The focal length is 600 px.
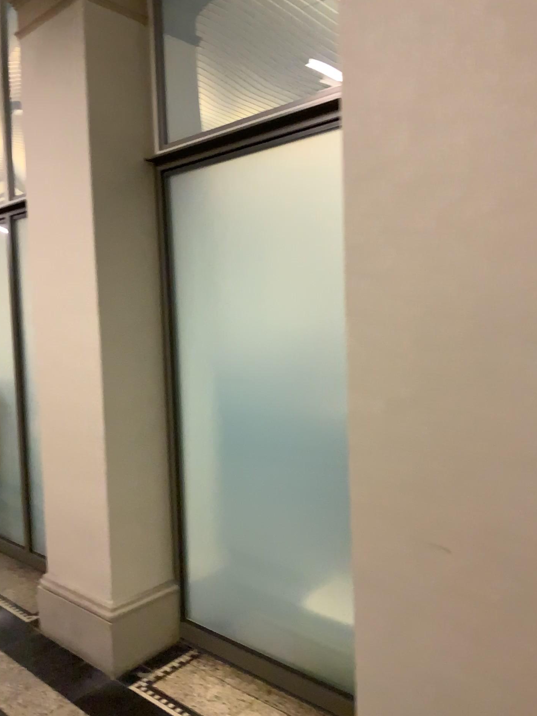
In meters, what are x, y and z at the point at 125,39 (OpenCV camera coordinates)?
(-0.61, -1.37, 2.57)

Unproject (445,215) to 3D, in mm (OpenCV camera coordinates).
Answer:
(431, -347, 1463)

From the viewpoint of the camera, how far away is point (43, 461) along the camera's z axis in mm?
2780

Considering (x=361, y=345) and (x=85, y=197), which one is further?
(x=85, y=197)

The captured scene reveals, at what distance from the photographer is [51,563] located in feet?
9.49

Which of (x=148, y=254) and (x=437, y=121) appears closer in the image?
(x=437, y=121)

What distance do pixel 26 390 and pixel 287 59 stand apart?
8.17ft

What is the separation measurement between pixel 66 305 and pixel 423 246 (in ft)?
5.51

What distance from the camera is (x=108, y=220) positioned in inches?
100

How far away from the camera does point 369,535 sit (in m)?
1.69

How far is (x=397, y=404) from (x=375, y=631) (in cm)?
65

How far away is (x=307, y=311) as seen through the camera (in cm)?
221

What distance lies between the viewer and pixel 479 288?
1423 millimetres

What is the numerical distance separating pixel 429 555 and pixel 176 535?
1.56 metres

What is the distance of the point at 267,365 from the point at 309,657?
1.15 m

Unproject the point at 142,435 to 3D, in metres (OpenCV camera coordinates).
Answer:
(-0.57, 0.35, 2.71)

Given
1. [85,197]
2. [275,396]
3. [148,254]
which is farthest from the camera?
[148,254]

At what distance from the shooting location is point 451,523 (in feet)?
4.98

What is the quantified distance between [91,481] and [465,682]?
168 cm

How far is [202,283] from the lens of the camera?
2.56 meters

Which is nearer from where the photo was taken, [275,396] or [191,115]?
[275,396]

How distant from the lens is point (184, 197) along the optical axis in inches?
103

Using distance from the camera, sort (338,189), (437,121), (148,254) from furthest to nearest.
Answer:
(148,254) → (338,189) → (437,121)
